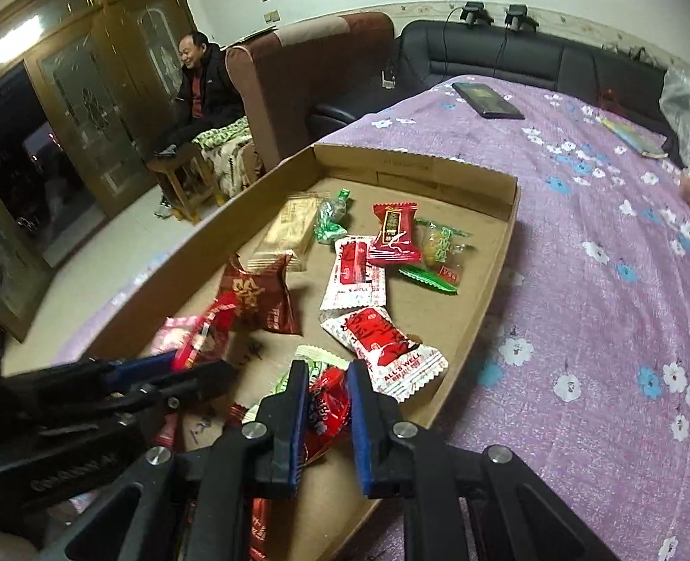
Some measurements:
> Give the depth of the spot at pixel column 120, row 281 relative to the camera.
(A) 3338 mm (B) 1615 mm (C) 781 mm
(B)
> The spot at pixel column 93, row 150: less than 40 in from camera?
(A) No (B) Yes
(A)
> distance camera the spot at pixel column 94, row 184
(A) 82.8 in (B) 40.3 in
(A)
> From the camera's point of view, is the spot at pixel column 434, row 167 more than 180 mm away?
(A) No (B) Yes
(B)
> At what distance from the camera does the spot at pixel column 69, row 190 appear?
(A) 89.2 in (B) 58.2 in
(A)
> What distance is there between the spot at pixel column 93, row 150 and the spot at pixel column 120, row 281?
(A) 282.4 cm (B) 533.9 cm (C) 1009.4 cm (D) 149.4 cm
(D)
